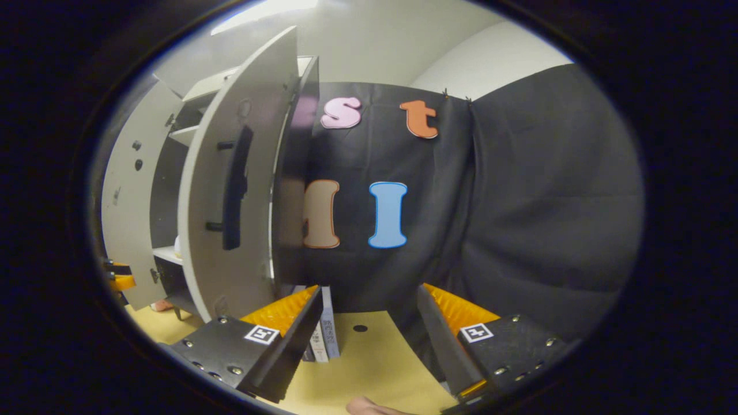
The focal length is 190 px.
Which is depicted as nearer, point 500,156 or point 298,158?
point 298,158

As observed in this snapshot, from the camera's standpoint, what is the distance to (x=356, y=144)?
2.587 feet

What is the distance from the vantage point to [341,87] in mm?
817

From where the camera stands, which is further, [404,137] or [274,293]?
[404,137]

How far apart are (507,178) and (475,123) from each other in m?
0.459

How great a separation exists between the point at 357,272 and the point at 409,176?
54.6 cm

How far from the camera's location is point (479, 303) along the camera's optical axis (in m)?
0.671

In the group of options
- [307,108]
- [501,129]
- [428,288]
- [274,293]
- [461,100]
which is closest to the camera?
[428,288]

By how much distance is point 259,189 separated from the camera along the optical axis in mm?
302

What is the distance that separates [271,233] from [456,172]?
826 millimetres

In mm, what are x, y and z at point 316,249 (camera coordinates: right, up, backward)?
(-233, -186, -759)

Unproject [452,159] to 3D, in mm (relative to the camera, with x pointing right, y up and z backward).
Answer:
(411, 292, -822)

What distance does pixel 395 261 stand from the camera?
80.9 cm

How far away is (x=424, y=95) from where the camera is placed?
0.861 m

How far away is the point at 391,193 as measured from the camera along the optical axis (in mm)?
792

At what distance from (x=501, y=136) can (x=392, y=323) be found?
44.62 inches

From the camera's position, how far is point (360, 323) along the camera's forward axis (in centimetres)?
68.5
